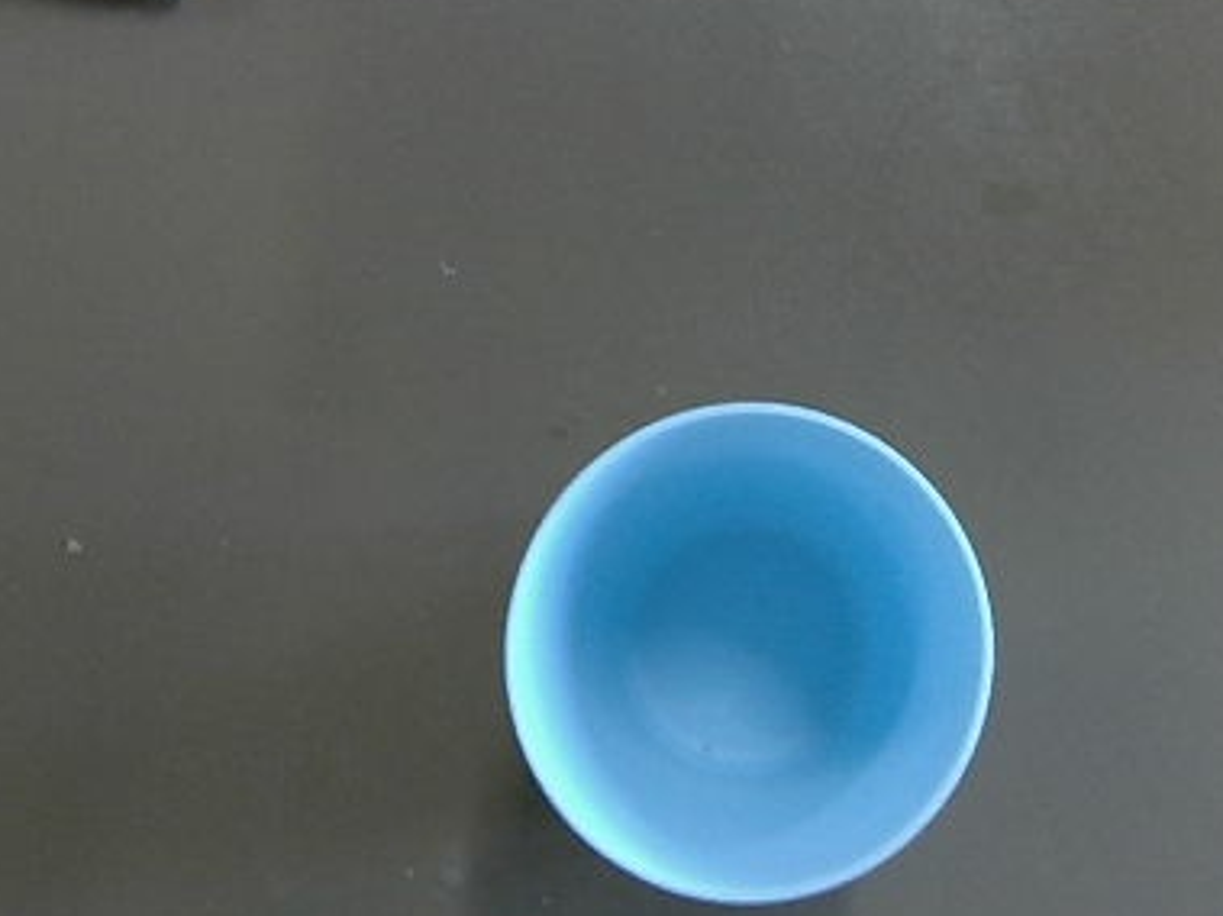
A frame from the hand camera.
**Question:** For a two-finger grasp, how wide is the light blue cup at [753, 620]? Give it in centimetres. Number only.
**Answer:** 7.7

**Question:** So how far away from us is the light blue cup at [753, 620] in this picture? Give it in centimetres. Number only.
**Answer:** 31.7

